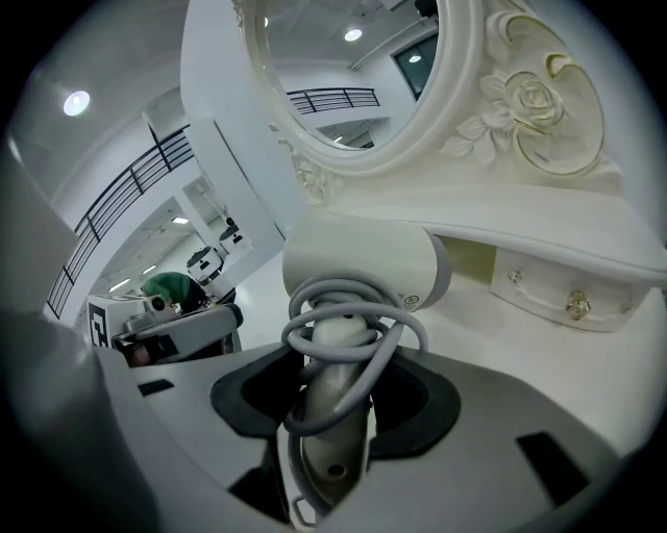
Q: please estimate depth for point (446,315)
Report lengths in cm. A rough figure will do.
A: Roughly 15 centimeters from the viewpoint.
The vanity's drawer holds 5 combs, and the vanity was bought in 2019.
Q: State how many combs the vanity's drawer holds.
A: 5 combs
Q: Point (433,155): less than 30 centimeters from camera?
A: yes
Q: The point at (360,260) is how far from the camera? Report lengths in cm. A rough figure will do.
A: Depth: 10 centimeters.
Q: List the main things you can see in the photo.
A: A hair dryer with a grey cord, a gripper, a white vanity with a mirror and a drawer, a black railing, ceiling lights and a person in green.
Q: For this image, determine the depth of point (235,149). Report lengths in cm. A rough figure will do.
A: It's roughly 90 centimeters from the lens.
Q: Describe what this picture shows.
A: A gripper is around the handle of a hair dryer with its cord wrapped around it, in front of a white vanity with an ornate mirror, while a person in green bends over in the background.
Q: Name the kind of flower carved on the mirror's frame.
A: A rose
